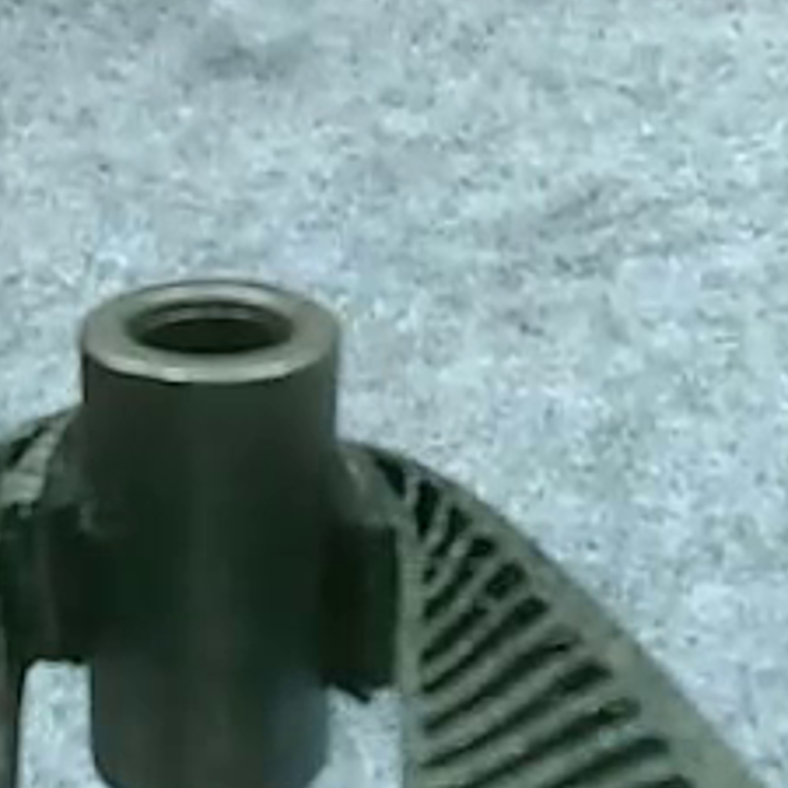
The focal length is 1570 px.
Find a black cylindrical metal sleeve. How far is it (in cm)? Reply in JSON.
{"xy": [204, 443], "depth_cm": 10.8}
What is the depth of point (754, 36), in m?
0.227
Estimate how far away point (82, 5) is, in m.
0.235
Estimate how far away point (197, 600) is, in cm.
11.1
